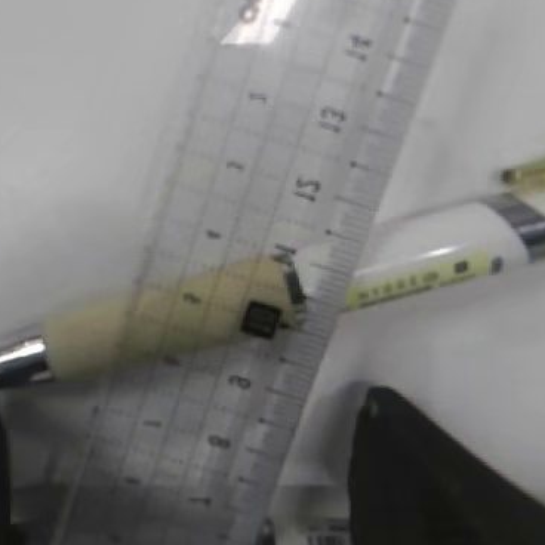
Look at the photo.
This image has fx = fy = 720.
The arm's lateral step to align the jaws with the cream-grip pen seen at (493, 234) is 5 centimetres right.
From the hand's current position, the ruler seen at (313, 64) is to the right.
